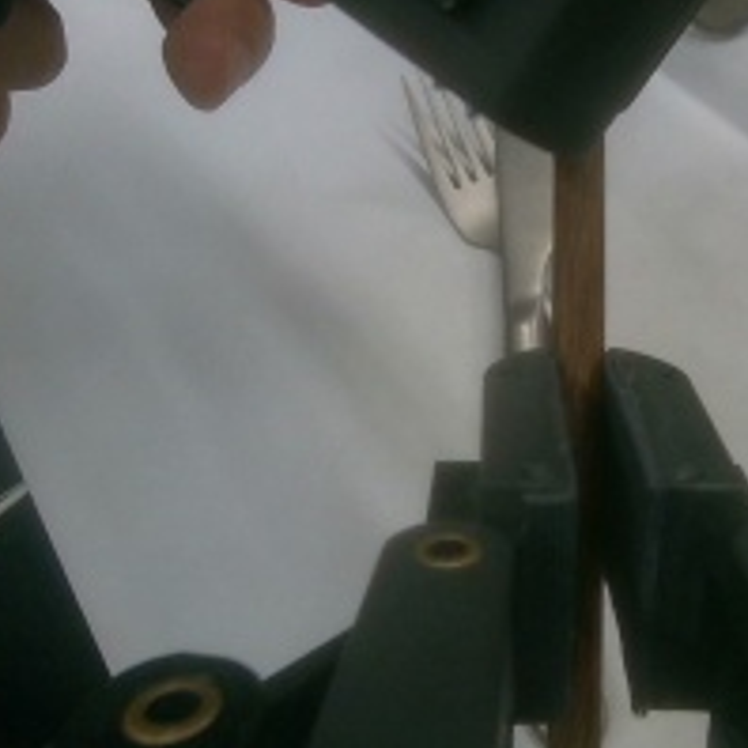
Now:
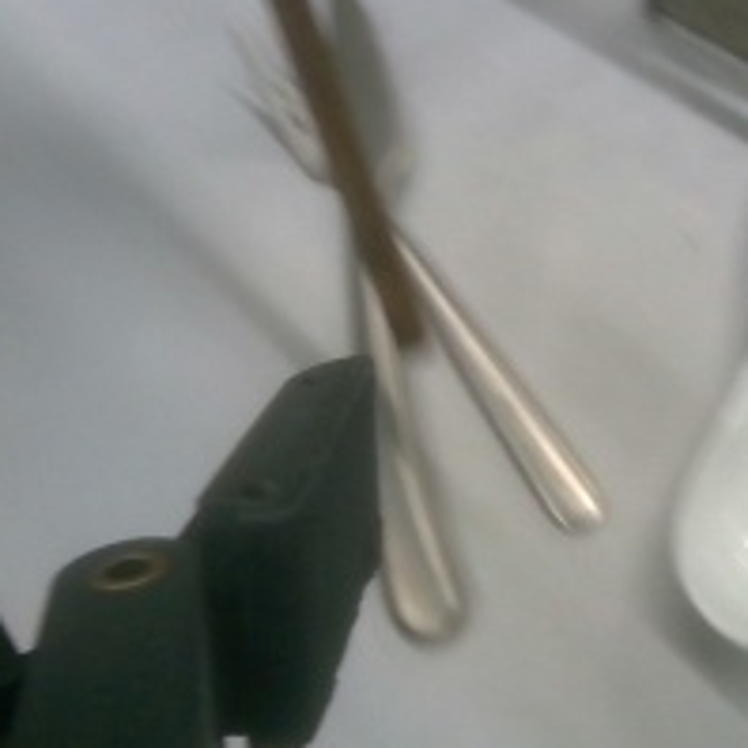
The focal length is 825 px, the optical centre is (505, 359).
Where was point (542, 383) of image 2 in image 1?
hidden
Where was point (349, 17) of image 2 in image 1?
hidden
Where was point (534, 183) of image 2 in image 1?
[699, 276]
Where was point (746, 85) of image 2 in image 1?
out of view
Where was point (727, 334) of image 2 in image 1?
out of view
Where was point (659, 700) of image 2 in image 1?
out of view
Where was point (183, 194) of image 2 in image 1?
[332, 240]
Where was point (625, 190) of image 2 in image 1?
out of view
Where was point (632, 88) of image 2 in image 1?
out of view
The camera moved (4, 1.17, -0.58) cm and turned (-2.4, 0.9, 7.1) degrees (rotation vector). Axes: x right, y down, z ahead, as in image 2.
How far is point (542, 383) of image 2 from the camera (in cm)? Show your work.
In image 1: hidden, so can't triangulate
Depth ≈ 21.7 cm
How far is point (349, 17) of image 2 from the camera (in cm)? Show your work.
In image 1: hidden, so can't triangulate
Depth ≈ 27.9 cm
